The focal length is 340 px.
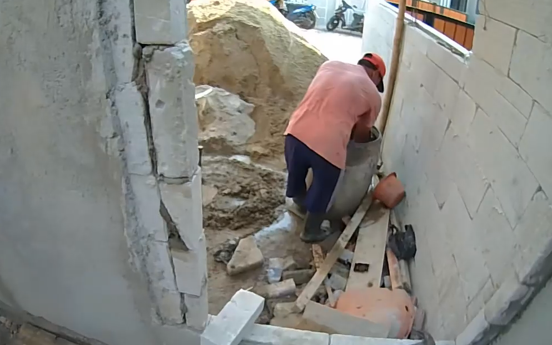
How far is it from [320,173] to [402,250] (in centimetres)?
66.4

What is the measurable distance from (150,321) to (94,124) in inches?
28.30

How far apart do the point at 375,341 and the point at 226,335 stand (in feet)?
1.66

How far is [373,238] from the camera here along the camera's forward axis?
202.2 centimetres

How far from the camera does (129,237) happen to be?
31.06 inches

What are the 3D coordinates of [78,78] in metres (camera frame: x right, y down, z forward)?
(-0.373, -0.189, 0.562)

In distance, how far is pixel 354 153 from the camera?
6.821 feet

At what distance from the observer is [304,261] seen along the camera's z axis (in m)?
2.12

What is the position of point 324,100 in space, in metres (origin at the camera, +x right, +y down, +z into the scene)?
(0.268, -0.380, 1.792)

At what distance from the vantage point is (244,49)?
3.44 meters

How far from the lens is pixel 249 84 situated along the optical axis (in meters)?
3.38

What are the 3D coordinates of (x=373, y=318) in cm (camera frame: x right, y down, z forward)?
(46.5, 64.8, 141.7)

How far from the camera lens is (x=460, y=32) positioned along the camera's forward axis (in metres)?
4.32

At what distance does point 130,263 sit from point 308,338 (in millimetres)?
618

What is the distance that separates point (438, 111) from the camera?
1.78 metres

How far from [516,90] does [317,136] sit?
105.7 centimetres

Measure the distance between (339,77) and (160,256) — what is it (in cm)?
132.9

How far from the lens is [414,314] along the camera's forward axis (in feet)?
4.86
